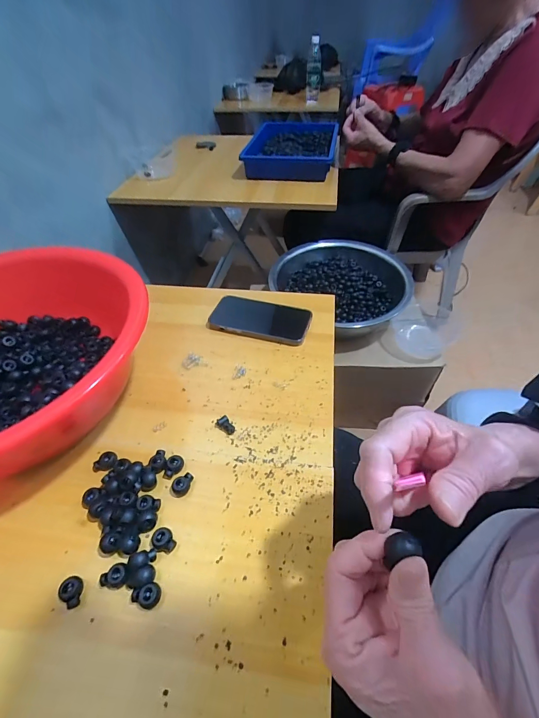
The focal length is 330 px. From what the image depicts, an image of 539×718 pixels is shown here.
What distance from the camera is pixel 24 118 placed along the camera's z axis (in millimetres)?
643

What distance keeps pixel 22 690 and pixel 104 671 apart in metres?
0.057

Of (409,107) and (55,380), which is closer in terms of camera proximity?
(55,380)

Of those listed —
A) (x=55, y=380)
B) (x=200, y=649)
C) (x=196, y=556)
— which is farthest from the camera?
(x=55, y=380)

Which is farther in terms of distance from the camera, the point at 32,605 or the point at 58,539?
the point at 58,539

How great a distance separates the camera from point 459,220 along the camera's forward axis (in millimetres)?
913

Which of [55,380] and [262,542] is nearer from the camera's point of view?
[262,542]

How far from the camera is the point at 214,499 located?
1.064ft

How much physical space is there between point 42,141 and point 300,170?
58.4 cm

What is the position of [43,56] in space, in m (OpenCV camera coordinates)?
(-0.450, -0.601, 0.650)

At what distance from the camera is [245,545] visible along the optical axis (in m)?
0.295

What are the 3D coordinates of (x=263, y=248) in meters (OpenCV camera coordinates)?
(-0.029, -0.496, 1.464)

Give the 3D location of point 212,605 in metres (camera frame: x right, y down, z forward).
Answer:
(-0.046, 0.201, 0.266)

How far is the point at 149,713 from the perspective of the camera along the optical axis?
0.739 ft

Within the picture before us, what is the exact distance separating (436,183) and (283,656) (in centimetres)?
92.8

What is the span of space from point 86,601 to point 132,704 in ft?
0.265

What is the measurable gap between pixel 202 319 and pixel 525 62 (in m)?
0.882

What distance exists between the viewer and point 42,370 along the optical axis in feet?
1.373

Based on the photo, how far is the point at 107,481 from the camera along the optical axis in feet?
1.064

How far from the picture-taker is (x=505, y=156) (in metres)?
0.748

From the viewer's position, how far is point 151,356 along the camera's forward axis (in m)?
0.456

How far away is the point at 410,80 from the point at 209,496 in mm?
2477

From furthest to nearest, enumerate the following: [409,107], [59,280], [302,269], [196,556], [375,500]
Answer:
[409,107] > [302,269] > [59,280] > [196,556] > [375,500]
